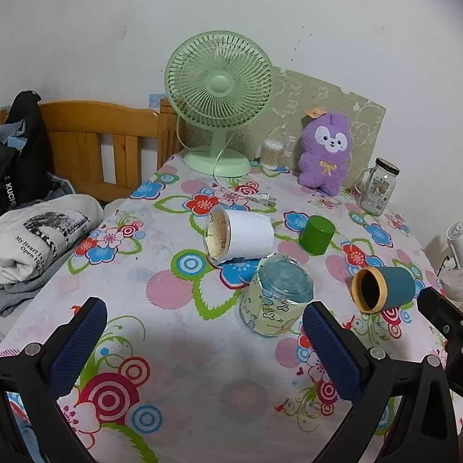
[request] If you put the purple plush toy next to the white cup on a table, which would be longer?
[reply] the purple plush toy
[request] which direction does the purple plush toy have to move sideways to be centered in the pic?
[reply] left
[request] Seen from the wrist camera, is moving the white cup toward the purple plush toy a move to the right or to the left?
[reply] right
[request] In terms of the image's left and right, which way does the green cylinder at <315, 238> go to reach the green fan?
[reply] left
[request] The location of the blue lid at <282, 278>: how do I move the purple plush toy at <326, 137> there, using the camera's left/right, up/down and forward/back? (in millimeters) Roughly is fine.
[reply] left: 230 mm; down: 278 mm; back: 283 mm
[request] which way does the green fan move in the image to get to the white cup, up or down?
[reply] down
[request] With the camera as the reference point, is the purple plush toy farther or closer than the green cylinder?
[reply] farther
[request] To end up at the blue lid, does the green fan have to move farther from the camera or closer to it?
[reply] closer
